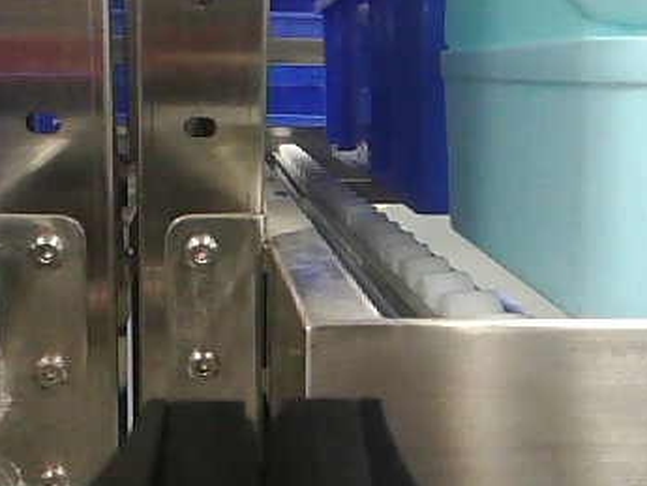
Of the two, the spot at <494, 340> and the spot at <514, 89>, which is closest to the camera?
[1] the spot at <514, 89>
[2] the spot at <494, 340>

[2] the spot at <494, 340>

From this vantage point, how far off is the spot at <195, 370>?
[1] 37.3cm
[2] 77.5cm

[1] 37.3cm

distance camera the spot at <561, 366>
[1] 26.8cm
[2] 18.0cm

[1] 26.8cm

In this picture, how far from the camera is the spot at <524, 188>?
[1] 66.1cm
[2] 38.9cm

[2] 38.9cm

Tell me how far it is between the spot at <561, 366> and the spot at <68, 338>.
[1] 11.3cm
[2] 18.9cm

[2] 18.9cm

